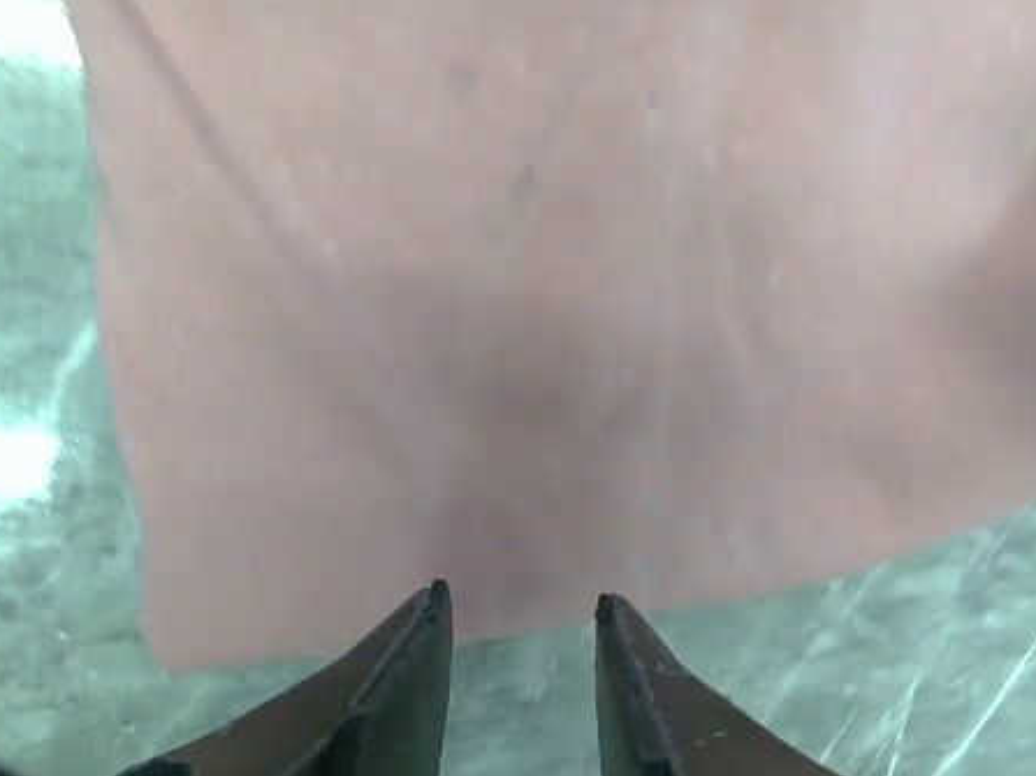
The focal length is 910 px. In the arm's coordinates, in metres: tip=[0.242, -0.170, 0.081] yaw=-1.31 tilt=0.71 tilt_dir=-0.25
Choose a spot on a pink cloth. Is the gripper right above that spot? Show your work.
Pink cloth: at (543, 276)
Where the gripper would land: (416, 502)
Error right in the picture ≈ 0.030 m
Error up in the picture ≈ 0.051 m
Picture right, in the arm's axes = (cos(yaw), sin(yaw)) = (cos(-1.31), sin(-1.31)) = (0.258, -0.966)
Picture up, in the arm's axes = (-sin(yaw), cos(yaw)) = (0.966, 0.258)
Move = error right · picture right + error up · picture up = 0.030 · (0.258, -0.966) + 0.051 · (0.966, 0.258) = (0.057, -0.016) m
Goal = tip + move = (0.242, -0.170) + (0.057, -0.016) = (0.299, -0.186) m
Length of the move = √(0.057² + (-0.016)²) = 0.059 m
Lined up (within 0.02 m)? 0.059 ≥ 0.02, so no
